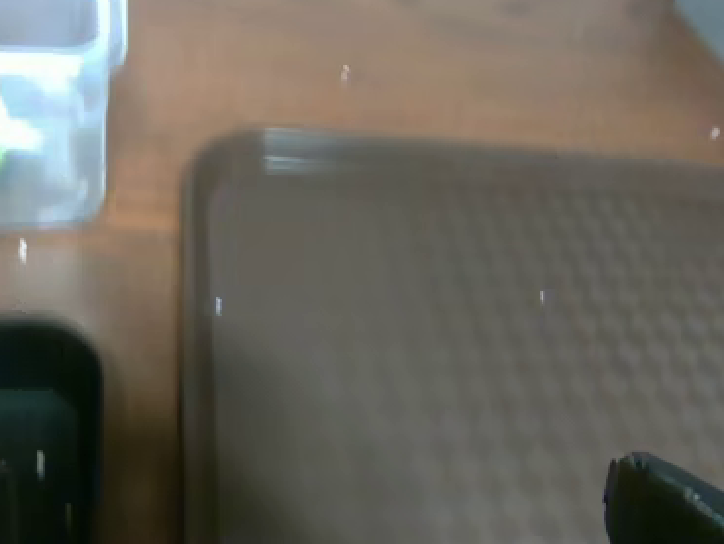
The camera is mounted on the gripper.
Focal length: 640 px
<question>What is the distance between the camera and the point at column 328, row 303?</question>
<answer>30.3cm.</answer>
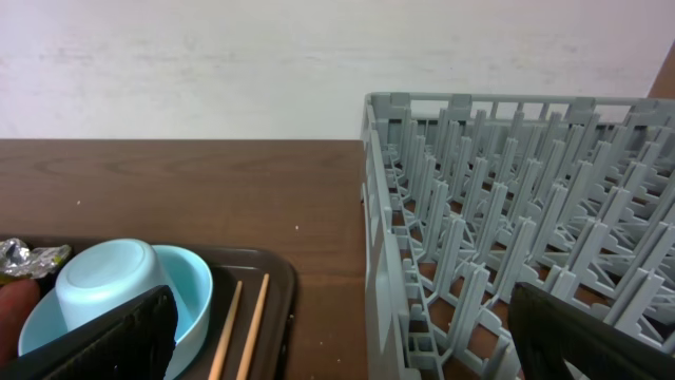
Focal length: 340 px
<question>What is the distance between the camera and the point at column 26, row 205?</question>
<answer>43.0cm.</answer>
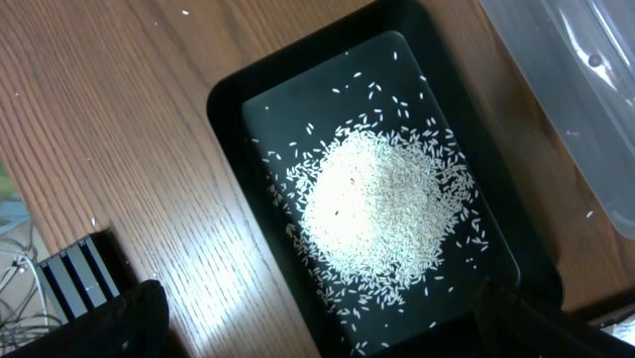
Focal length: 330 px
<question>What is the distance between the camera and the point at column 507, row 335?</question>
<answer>7.5cm.</answer>
